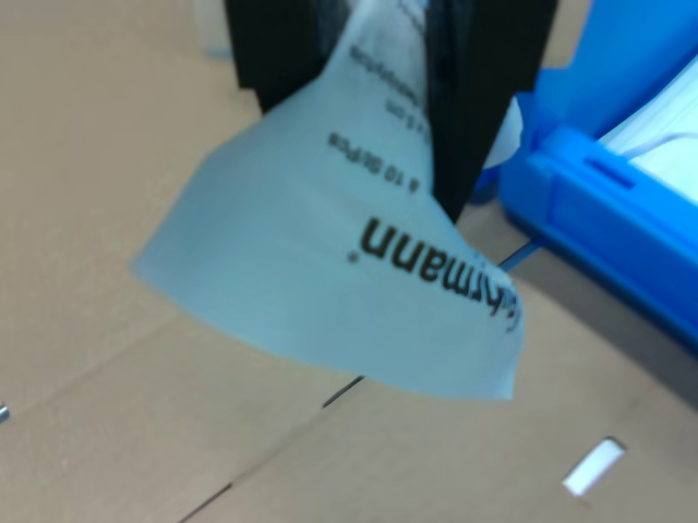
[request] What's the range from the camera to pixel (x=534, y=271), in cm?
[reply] roughly 30.5 cm
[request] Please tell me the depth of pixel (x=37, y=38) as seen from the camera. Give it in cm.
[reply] roughly 41.4 cm
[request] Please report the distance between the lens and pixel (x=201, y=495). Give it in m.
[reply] roughly 0.243 m
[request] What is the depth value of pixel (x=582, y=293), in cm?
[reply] roughly 29.7 cm
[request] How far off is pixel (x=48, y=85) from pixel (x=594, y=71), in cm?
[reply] roughly 29.4 cm
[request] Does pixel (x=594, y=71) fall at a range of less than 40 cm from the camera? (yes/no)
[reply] yes
